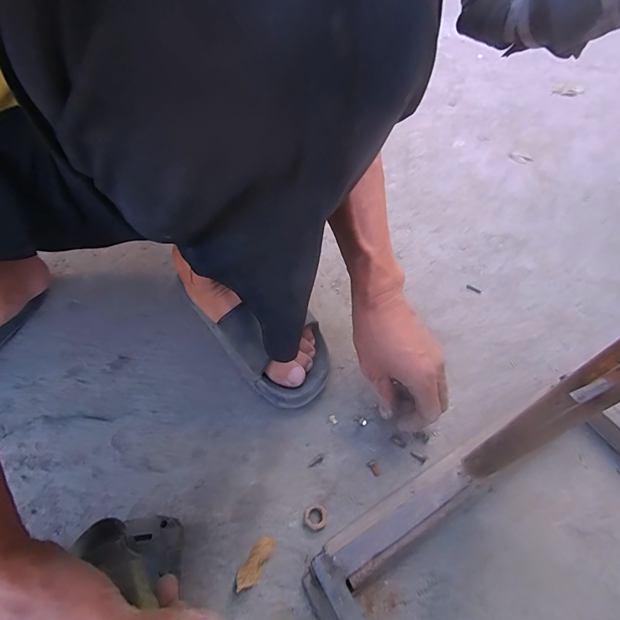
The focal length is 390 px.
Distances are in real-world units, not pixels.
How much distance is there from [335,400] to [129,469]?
0.743ft

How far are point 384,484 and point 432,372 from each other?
5.05 inches

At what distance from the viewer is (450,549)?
357 mm

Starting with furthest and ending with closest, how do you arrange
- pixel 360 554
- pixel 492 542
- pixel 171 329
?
pixel 171 329
pixel 492 542
pixel 360 554

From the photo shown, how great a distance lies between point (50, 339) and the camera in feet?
1.601

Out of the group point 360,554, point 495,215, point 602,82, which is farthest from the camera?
point 602,82

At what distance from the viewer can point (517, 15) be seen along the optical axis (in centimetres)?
18.6

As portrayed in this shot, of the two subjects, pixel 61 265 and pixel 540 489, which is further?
pixel 61 265

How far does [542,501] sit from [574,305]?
0.909 ft

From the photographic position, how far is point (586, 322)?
51.1 centimetres

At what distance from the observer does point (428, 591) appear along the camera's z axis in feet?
1.110

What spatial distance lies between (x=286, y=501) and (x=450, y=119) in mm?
823

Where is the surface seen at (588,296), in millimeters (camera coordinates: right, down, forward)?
(386, -19, 535)

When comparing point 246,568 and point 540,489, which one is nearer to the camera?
point 246,568

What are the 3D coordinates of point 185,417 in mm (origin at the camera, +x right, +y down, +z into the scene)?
(-138, 119, 427)

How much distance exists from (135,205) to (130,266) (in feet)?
1.313

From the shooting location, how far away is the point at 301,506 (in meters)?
0.374

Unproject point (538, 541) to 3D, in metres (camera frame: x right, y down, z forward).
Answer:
(0.215, 0.218, 0.363)

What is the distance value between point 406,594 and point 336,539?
0.239 feet

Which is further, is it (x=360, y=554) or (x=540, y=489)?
(x=540, y=489)

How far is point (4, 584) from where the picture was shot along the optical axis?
18.7cm

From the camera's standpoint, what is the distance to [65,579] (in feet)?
0.643

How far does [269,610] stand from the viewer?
0.327 metres
